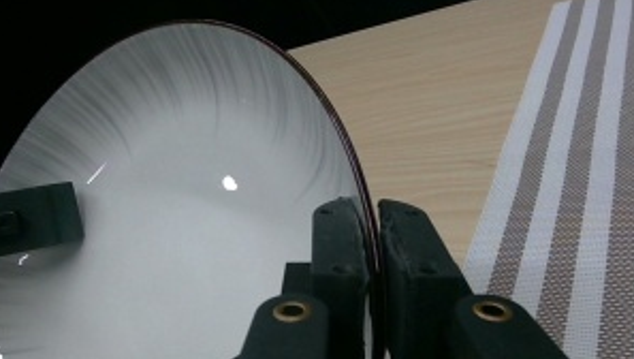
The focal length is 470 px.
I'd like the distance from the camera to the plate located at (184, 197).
6.9 inches
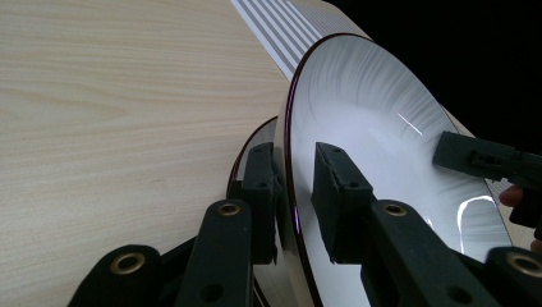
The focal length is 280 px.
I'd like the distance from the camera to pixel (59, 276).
4.6 inches
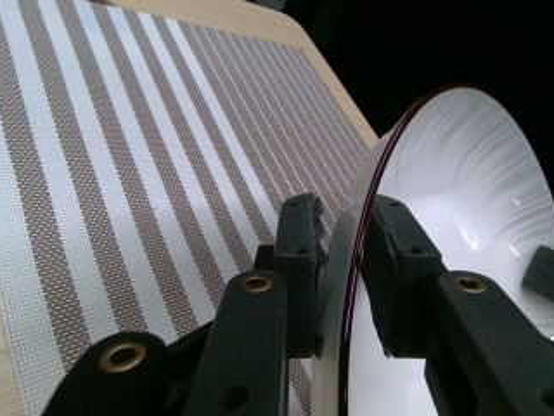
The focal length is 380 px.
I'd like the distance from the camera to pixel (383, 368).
4.6 inches
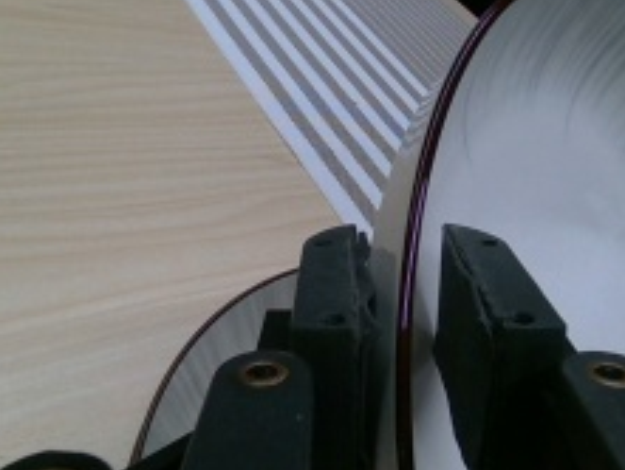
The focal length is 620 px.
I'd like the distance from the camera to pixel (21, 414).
7.1 inches
